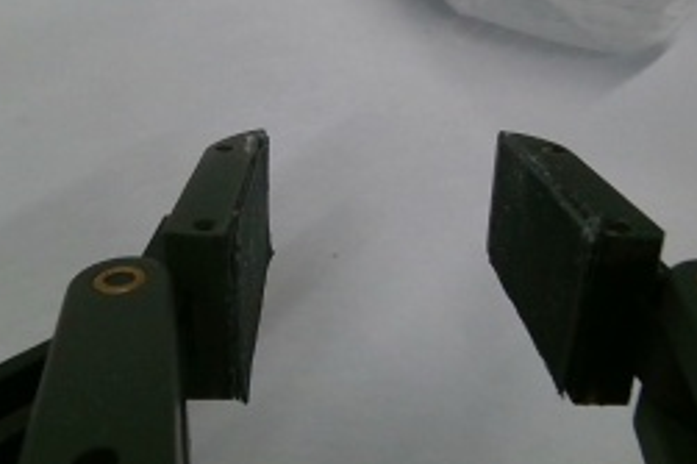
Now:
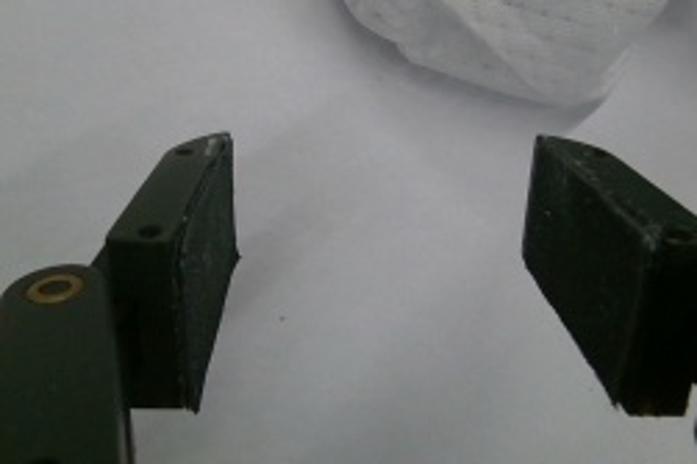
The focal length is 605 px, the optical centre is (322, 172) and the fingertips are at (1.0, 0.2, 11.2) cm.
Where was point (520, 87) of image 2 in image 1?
[573, 32]
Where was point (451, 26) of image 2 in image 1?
out of view
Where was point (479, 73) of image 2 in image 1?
[529, 21]
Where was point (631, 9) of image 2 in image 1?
out of view
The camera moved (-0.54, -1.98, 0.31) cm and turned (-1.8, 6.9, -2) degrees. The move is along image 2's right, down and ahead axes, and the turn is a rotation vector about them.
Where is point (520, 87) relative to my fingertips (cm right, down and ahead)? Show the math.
Match in image 1: (573, 32)
Lens distortion: small
With the camera's turn undone = (573, 32) rotated by (1.8, -6.9, 2) degrees = (498, 25)
Parallax in y = 25 - 87 = -62 px
Pixels from centre = 25 - 172 = -147 px
Depth = (focal length * move down - pixels from centre * move ahead) / parallax = (605 * (-1.98) - (-147) * 0.31) / (-62) = (-1197.9 - (-45.57)) / (-62) = -1152.33 / (-62) = 18.6 cm
Right of the camera = (x - centre x) * depth / focal length = (520 - 322) * 18.6 / 605 = 6.1 cm
Down from the camera = (y - centre y) * depth / focal length = (87 - 172) * 18.6 / 605 = -2.6 cm
From the fingertips = (right, down, depth) - fingertips = (6.1, -2.6, 18.6) - (1.0, 0.2, 11.2) = (5.1, -2.8, 7.4) cm
Between the fingers? no
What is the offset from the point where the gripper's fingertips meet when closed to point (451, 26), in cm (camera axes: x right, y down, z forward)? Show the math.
Match in image 1: out of view, so can't triangulate
Depth ~ 17.3 cm
Right of the camera = (x - centre x) * depth / focal length = (451 - 322) * 17.3 / 605 = 3.7 cm
Down from the camera = (y - centre y) * depth / focal length = (26 - 172) * 17.3 / 605 = -4.2 cm
From the fingertips = (right, down, depth) - fingertips = (3.7, -4.2, 17.3) - (1.0, 0.2, 11.2) = (2.7, -4.4, 6.1) cm
Between the fingers? no
